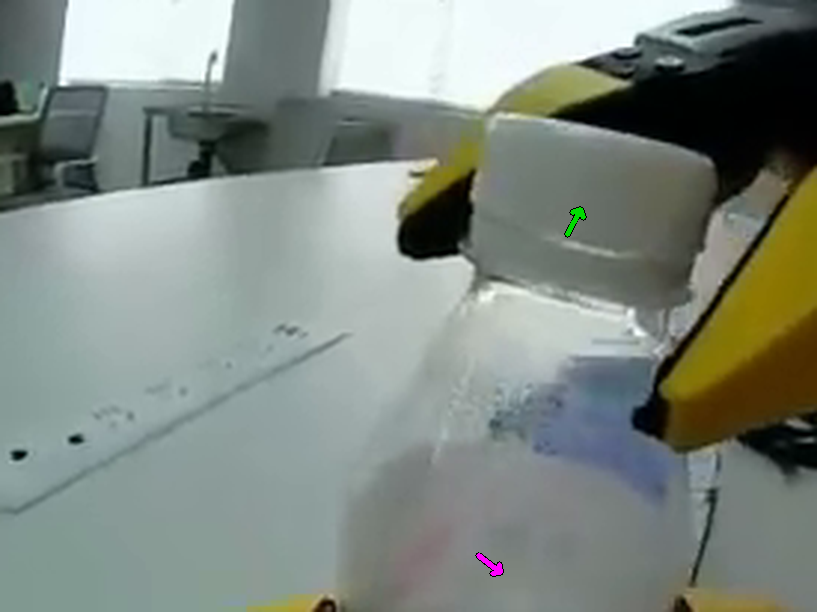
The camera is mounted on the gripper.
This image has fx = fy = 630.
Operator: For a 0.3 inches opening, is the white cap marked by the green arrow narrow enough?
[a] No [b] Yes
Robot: [a]
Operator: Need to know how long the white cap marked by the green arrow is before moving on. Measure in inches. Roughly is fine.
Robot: 1 inch.
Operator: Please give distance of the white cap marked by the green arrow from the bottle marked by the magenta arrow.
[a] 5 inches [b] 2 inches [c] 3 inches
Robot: [b]
